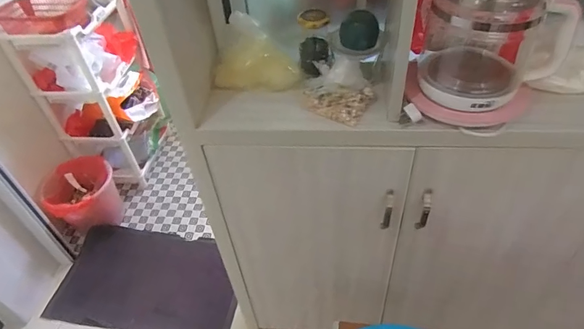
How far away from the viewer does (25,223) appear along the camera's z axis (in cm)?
144.6

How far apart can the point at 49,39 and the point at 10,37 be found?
5.09 inches

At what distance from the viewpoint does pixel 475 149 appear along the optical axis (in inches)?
26.86

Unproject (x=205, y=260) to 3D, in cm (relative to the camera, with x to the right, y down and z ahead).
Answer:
(-32.6, 36.1, 151.0)

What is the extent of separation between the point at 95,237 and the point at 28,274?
251mm

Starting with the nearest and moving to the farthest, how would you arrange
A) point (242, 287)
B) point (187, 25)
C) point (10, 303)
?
point (187, 25), point (242, 287), point (10, 303)

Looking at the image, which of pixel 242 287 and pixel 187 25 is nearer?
pixel 187 25

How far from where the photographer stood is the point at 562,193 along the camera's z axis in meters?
0.74

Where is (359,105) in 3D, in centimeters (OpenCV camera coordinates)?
(11.7, -10.2, 68.7)

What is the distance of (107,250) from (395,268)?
1157 millimetres

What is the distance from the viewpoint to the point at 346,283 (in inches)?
39.93

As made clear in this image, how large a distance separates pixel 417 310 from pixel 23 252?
137.3cm

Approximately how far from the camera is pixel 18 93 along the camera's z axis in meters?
1.54

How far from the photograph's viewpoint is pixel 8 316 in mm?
1365

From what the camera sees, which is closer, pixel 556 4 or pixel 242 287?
pixel 556 4

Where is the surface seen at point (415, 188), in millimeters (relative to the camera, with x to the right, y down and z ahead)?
(233, 46, 753)

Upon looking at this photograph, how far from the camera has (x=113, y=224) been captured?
5.338 ft

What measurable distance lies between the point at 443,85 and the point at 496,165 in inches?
7.43

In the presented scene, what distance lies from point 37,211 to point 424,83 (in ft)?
4.66

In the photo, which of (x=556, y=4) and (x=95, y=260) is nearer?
(x=556, y=4)

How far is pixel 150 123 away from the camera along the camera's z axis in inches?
73.52

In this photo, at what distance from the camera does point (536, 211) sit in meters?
0.79

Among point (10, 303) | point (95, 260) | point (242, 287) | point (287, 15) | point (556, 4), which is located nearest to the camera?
point (556, 4)
